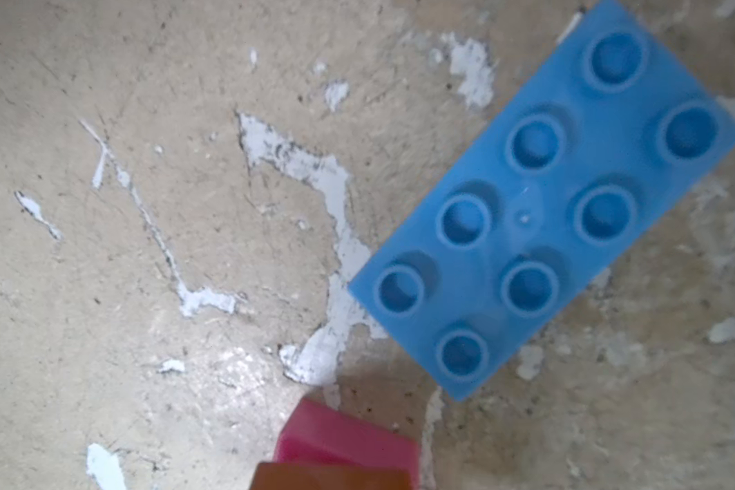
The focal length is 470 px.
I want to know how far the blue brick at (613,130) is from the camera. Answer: 8.0cm.
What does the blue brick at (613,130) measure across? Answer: 3.1cm.
